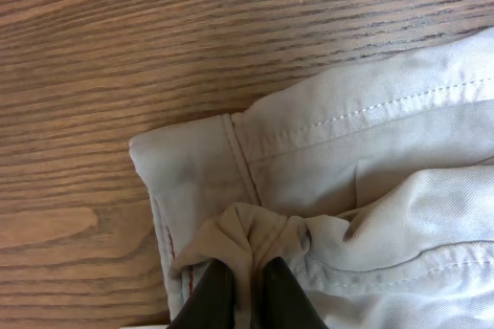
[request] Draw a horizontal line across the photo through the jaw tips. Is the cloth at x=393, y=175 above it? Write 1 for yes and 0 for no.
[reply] 1
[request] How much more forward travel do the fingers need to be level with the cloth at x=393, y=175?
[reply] 4.4 centimetres
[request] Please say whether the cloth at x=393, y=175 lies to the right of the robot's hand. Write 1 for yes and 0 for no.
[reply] 1
